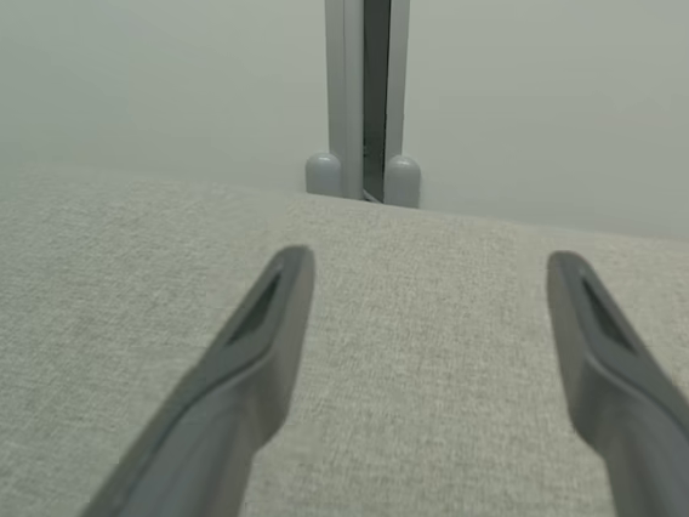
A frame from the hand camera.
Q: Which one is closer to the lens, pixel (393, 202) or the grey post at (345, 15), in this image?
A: the grey post at (345, 15)
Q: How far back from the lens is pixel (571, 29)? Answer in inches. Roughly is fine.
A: 20 inches
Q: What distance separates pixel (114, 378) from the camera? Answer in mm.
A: 194 millimeters
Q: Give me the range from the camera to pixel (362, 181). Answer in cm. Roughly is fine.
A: 67 centimeters
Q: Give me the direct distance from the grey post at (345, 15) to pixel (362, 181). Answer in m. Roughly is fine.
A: 0.18 meters
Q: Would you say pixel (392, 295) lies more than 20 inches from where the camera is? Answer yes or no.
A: no
